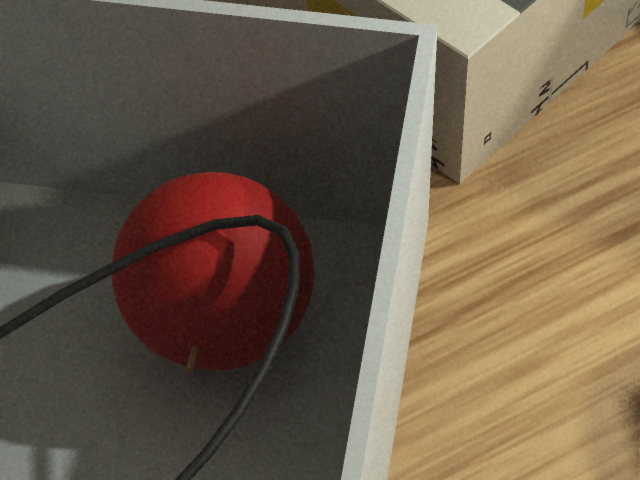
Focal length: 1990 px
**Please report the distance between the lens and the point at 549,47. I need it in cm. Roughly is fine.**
approximately 83cm

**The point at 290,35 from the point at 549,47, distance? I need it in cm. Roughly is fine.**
approximately 14cm

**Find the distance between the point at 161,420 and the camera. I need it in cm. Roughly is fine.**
approximately 77cm

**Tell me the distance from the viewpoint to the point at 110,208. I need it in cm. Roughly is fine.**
approximately 83cm

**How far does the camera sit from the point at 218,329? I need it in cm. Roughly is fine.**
approximately 73cm

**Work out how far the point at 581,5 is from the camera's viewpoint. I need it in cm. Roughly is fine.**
approximately 83cm

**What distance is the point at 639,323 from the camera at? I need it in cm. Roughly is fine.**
approximately 80cm

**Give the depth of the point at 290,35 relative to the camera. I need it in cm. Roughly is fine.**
approximately 74cm

